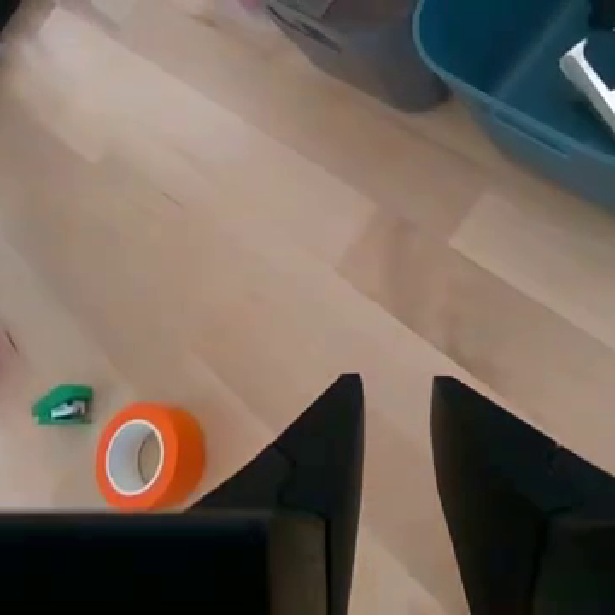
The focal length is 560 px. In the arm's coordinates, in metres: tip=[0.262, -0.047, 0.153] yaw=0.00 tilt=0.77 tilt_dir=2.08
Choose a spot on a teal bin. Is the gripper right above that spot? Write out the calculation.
Teal bin: pixel (494, 43)
Going straight down, the gripper lands at: (531, 441)
Offset right in the picture ≈ 0.004 m
Offset up in the picture ≈ 0.197 m
Picture right, in the arm's axes = (cos(yaw), sin(yaw)) = (cos(0.00), sin(0.00)) = (1.000, 0.000)
Picture up, in the arm's axes = (-sin(yaw), cos(yaw)) = (0.000, 1.000)
Move = offset right × picture right + offset up × picture up = 0.004 × (1.000, 0.000) + 0.197 × (0.000, 1.000) = (0.004, 0.197) m
Target = tip + move = (0.262, -0.047) + (0.004, 0.197) = (0.266, 0.150) m
Distance to move = √(0.004² + 0.197²) = 0.197 m
Lined up (within 0.02 m)? 0.197 ≥ 0.02, so no
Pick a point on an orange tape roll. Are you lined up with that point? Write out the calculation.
Orange tape roll: pixel (149, 421)
Going straight down, the gripper lands at: (531, 441)
Offset right in the picture ≈ -0.207 m
Offset up in the picture ≈ 0.015 m
Picture right, in the arm's axes = (cos(yaw), sin(yaw)) = (cos(0.00), sin(0.00)) = (1.000, 0.000)
Picture up, in the arm's axes = (-sin(yaw), cos(yaw)) = (0.000, 1.000)
Move = offset right × picture right + offset up × picture up = -0.207 × (1.000, 0.000) + 0.015 × (0.000, 1.000) = (-0.207, 0.015) m
Target = tip + move = (0.262, -0.047) + (-0.207, 0.015) = (0.055, -0.032) m
Distance to move = √((-0.207)² + 0.015²) = 0.208 m
Lined up (within 0.02 m)? 0.208 ≥ 0.02, so no
